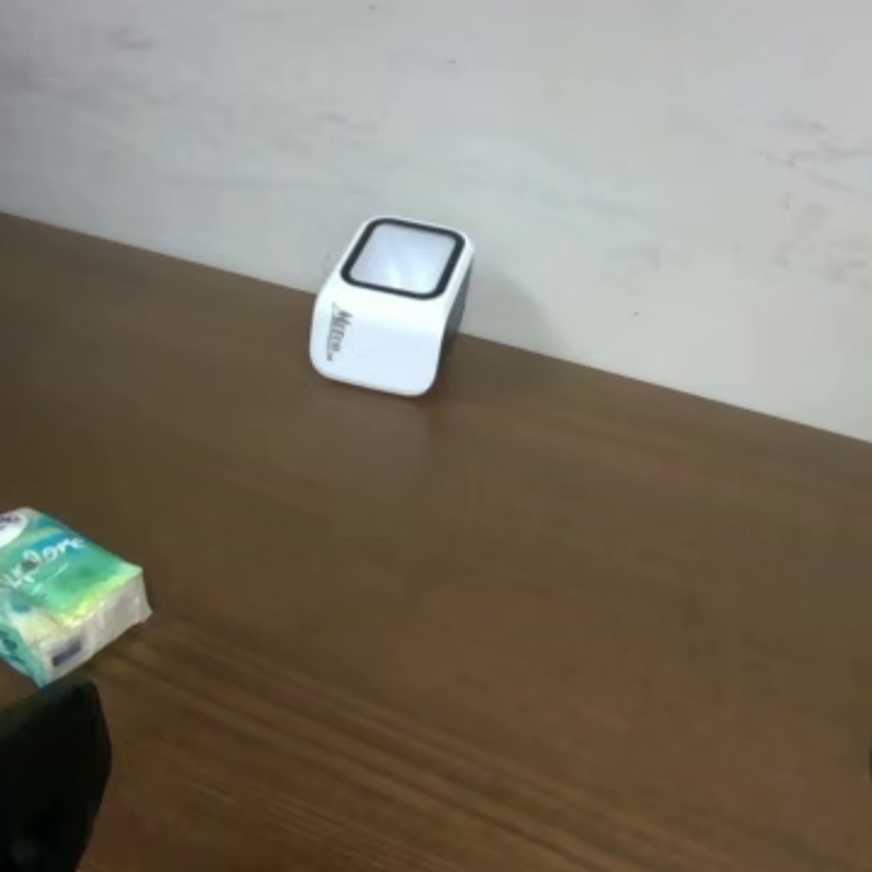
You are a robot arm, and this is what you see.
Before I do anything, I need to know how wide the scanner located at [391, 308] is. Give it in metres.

0.095 metres

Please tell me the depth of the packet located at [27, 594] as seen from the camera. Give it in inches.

11.6 inches

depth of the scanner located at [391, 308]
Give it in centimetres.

52.4 centimetres

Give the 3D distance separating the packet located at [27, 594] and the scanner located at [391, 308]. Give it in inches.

11.5 inches

